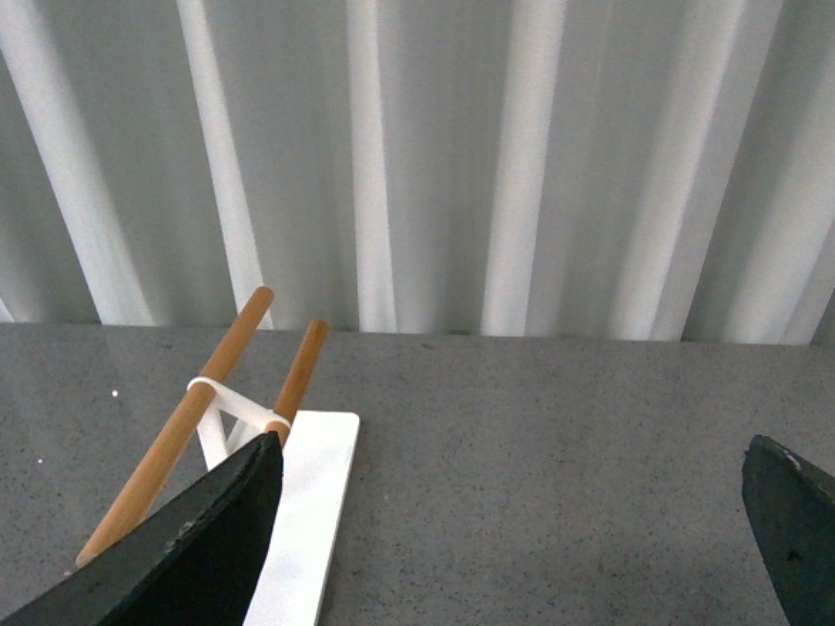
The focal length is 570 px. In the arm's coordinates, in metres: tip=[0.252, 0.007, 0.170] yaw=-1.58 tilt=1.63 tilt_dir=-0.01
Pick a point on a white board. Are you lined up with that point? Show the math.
White board: at (279, 625)
Where the gripper would land, going straight down: below the image
Gap right in the image: about -0.108 m
Gap up in the image: about 0.152 m
Image right, in the arm's axes = (cos(yaw), sin(yaw)) = (cos(-1.58), sin(-1.58)) = (-0.009, -1.000)
Image up, in the arm's axes = (-sin(yaw), cos(yaw)) = (1.000, -0.009)
Move = gap right * image right + gap up * image up = -0.108 * (-0.009, -1.000) + 0.152 * (1.000, -0.009) = (0.153, 0.107) m
Target = tip + move = (0.252, 0.007) + (0.153, 0.107) = (0.405, 0.114) m
Length of the move = sqrt(0.153^2 + 0.107^2) = 0.187 m
Lined up (within 0.02 m)? 0.187 >= 0.02, so no
